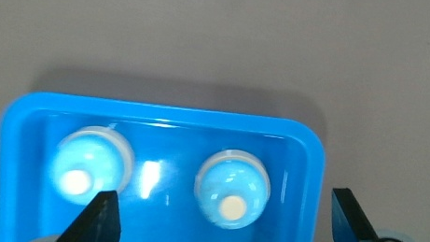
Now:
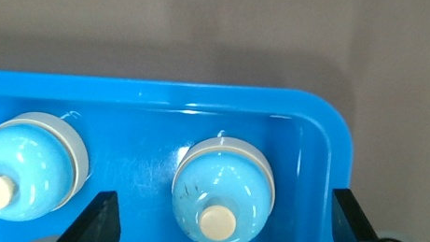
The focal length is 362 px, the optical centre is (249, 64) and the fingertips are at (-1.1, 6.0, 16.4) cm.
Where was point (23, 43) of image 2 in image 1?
[92, 75]
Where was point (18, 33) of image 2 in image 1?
[88, 67]
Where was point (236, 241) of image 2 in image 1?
[241, 223]
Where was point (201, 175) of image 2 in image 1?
[220, 175]
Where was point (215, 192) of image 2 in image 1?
[230, 187]
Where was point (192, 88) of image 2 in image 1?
[212, 114]
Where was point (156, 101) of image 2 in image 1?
[186, 122]
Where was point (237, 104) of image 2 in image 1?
[245, 127]
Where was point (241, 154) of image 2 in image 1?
[248, 162]
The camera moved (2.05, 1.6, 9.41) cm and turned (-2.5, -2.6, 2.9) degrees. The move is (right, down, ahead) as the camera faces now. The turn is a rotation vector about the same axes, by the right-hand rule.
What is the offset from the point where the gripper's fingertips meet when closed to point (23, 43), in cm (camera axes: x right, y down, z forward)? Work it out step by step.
Match in image 1: (92, 75)
Lens distortion: small
Without the rotation = (92, 75) rotated by (2.5, 2.6, -2.9) degrees = (112, 67)
Parallax in x = 112 − 23 = 89 px
Pixels from centre = 112 − 249 = -137 px
Depth = (focal length × move right − pixels from centre × move ahead) / parallax = (362 × 2.05 − (-137) × 9.41) / 89 = (742.1 − (-1289.17)) / 89 = 2031.27 / 89 = 22.8 cm
Right of the camera ≈ -14.4 cm
Down from the camera ≈ -1.3 cm
Offset = (right, down, depth) − fingertips = (-14.4, -1.3, 22.8) − (-1.1, 6.0, 16.4) = (-13.3, -7.3, 6.4) cm
Between the fingers? no
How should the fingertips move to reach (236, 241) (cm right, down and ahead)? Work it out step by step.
Match in image 1: (241, 223)
Lens distortion: small
Without the rotation = (241, 223) rotated by (2.5, 2.6, -2.9) degrees = (265, 204)
Parallax in y = 204 − 241 = -37 px
Pixels from centre = 204 − 64 = 140 px
Depth = (focal length × move down − pixels from centre × move ahead) / parallax = (362 × 1.6 − 140 × 9.41) / (-37) = (579.2 − 1317.4) / (-37) = -738.2 / (-37) = 20.0 cm
Right of the camera = (x − centre x) × depth / focal length = (236 − 249) × 20.0 / 362 = -0.7 cm
Down from the camera = (y − centre y) × depth / focal length = (241 − 64) × 20.0 / 362 = 9.8 cm
Offset = (right, down, depth) − fingertips = (-0.7, 9.8, 20.0) − (-1.1, 6.0, 16.4) = (0.4, 3.8, 3.6) cm
Between the fingers? no
